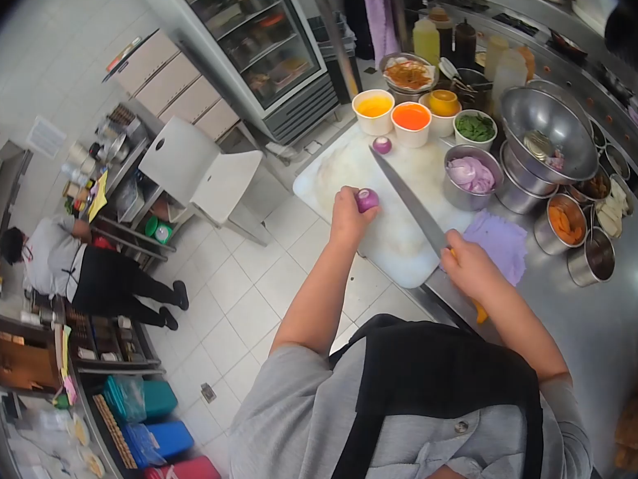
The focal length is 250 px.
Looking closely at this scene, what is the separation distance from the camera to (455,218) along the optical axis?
1.538 ft

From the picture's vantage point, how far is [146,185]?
144.4 centimetres

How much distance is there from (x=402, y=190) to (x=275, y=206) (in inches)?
56.27

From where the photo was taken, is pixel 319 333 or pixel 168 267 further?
pixel 168 267

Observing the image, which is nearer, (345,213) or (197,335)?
(345,213)

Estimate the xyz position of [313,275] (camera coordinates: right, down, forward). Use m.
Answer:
(-0.009, 0.061, 0.425)

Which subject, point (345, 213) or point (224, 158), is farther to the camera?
point (224, 158)

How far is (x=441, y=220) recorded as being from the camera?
487mm

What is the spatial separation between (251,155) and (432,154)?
1.01 meters

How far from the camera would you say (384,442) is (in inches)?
5.87

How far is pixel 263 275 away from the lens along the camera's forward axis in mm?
1535

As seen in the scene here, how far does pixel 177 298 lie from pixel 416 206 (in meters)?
1.86

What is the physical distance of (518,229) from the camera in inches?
17.06

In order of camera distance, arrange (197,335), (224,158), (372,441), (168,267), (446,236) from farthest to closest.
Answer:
(168,267) > (197,335) > (224,158) > (446,236) > (372,441)

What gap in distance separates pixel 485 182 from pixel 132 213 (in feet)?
6.29

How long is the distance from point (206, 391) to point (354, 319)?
1146mm

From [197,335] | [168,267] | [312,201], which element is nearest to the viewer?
[312,201]

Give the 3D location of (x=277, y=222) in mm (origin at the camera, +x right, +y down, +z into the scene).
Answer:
(-282, -116, 1700)

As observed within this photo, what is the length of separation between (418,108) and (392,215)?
27.6 cm

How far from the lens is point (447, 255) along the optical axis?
0.36 meters

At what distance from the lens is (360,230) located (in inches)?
18.05

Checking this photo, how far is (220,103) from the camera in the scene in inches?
48.53

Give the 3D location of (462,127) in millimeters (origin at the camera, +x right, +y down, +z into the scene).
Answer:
(330, -262, 475)
